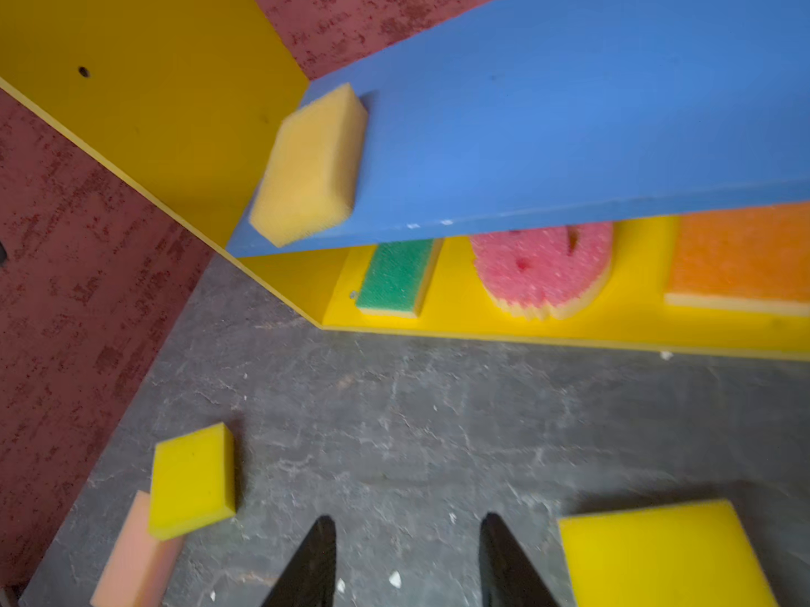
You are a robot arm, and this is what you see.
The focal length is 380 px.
[INFO] required lateral move for the pale yellow sponge at [305, 198]: Left
[INFO] required lateral move for the orange sponge at [746, 255]: Right
[INFO] required lateral move for the round pink sponge at [542, 269]: Right
[INFO] required lateral move for the small yellow sponge at [194, 501]: Left
[INFO] Up/down to aim the jaws at the orange sponge at [746, 255] (camera frame): Up
[INFO] the green sponge at [402, 262] from gripper fingertips: 29 centimeters
